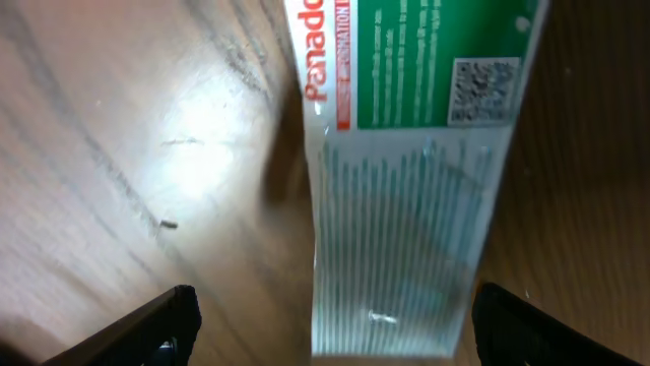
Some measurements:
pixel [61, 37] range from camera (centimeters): 9.7
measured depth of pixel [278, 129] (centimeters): 10.6
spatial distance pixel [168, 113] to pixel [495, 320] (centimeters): 11.2
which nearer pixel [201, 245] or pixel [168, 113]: pixel [168, 113]
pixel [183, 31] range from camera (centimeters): 9.4
